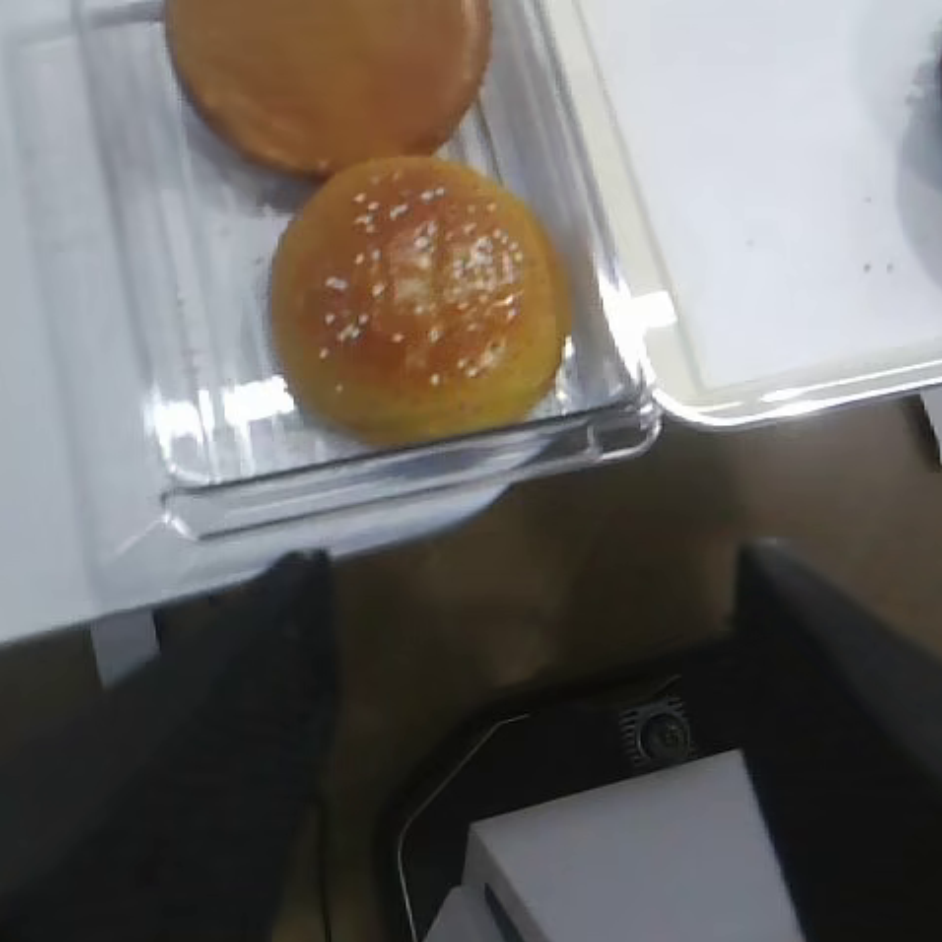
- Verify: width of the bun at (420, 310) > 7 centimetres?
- Yes
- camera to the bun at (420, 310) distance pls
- In this image, the depth of the bun at (420, 310) is roughly 0.270 metres.
